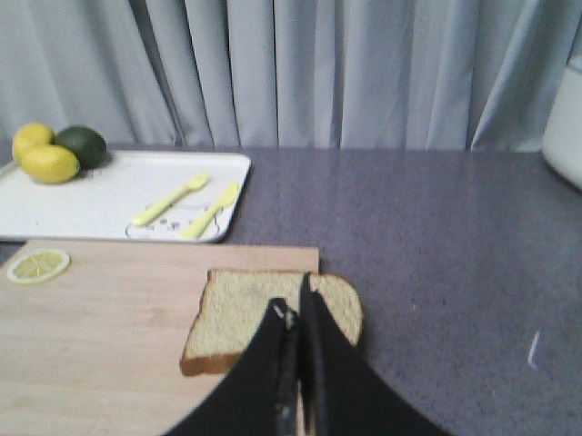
If a plan requires the bread at column 235, row 299 to be left of the gripper in the camera view, is that requirement met?
Answer: Yes.
Nudging the bread at column 235, row 299 sideways with fingers on its right side in the camera's view: toward the gripper or away from the gripper?
Answer: Away from the gripper.
Would a gripper entering from the right border of the photo reach the wooden cutting board at column 94, row 336 sooner than one entering from the left border?
Answer: No.
